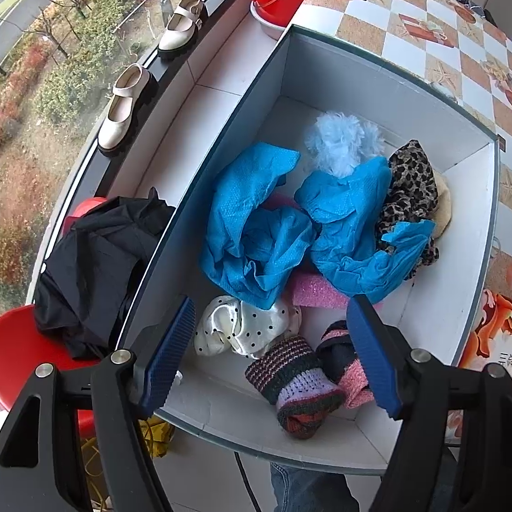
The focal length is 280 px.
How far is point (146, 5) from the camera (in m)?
1.493
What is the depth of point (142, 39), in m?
1.392
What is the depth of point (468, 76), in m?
0.305
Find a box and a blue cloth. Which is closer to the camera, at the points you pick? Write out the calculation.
Box: at (311, 74), depth ≈ 22.6 cm
Blue cloth: at (252, 247), depth ≈ 17.2 cm
Depths: 17.2 < 22.6
Closer to the camera: blue cloth
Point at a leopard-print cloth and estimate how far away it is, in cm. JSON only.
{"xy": [411, 199], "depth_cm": 19.5}
